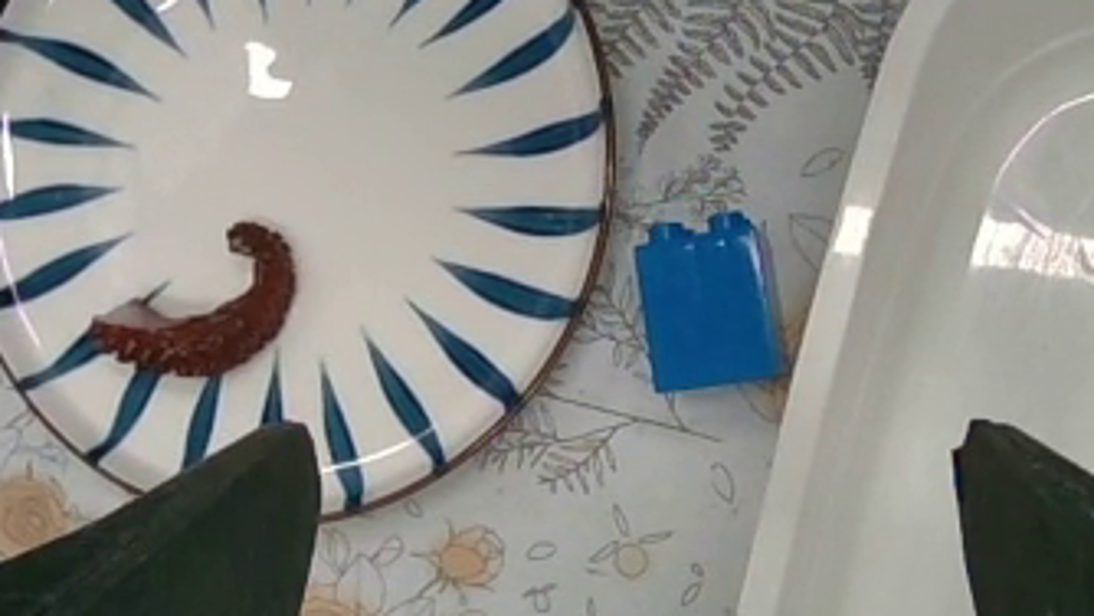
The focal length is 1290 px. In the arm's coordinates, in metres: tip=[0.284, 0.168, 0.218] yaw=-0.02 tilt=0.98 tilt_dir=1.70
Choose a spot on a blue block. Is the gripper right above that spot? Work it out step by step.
Blue block: pixel (705, 289)
Spot straight below the gripper: (766, 431)
Error right in the image ≈ -0.021 m
Error up in the image ≈ 0.034 m
Image right, in the arm's axes = (cos(yaw), sin(yaw)) = (cos(-0.02), sin(-0.02)) = (1.000, -0.020)
Image up, in the arm's axes = (-sin(yaw), cos(yaw)) = (0.020, 1.000)
Move = error right × image right + error up × image up = -0.021 × (1.000, -0.020) + 0.034 × (0.020, 1.000) = (-0.020, 0.034) m
New position = tip + move = (0.284, 0.168) + (-0.020, 0.034) = (0.264, 0.202) m
Distance to move = √((-0.020)² + 0.034²) = 0.039 m
Lined up (within 0.02 m)? 0.039 ≥ 0.02, so no
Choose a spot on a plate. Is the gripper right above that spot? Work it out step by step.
Plate: pixel (312, 34)
Spot straight below the gripper: (766, 431)
Error right in the image ≈ -0.140 m
Error up in the image ≈ 0.112 m
Image right, in the arm's axes = (cos(yaw), sin(yaw)) = (cos(-0.02), sin(-0.02)) = (1.000, -0.020)
Image up, in the arm's axes = (-sin(yaw), cos(yaw)) = (0.020, 1.000)
Move = error right × image right + error up × image up = -0.140 × (1.000, -0.020) + 0.112 × (0.020, 1.000) = (-0.138, 0.115) m
New position = tip + move = (0.284, 0.168) + (-0.138, 0.115) = (0.146, 0.283) m
Distance to move = √((-0.138)² + 0.115²) = 0.180 m
Lined up (within 0.02 m)? 0.180 ≥ 0.02, so no
